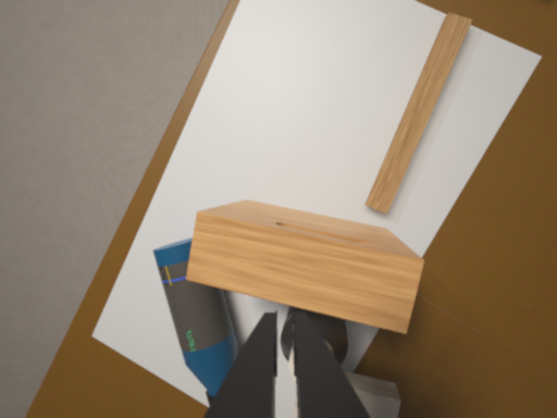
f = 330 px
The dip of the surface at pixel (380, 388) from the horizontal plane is 90 deg.
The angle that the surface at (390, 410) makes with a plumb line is 90 deg.
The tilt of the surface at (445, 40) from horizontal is 0 deg.
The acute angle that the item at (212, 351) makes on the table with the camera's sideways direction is 75 deg.
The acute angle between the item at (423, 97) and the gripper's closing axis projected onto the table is 68 deg.
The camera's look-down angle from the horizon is 80 deg.
